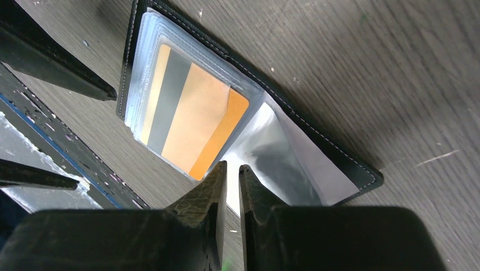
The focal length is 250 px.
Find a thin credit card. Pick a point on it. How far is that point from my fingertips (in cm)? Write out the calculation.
Where the fingertips would meet: pixel (232, 168), depth ≈ 14.9 cm
Thin credit card: pixel (195, 107), depth ≈ 13.8 cm
Forward = object depth − fingertip depth = 13.8 − 14.9 = -1.1 cm
Right of the fingertips ≈ -2.0 cm
Down from the fingertips ≈ -3.6 cm
Total distance = √(forward² + right² + down²) = √((-1.1)² + (-2.0)² + (-3.6)²) = 4.3 cm
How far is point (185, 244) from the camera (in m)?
0.049
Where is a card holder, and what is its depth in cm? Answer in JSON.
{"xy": [325, 165], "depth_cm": 13.1}
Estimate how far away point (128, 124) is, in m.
0.185
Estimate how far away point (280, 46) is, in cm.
11.2
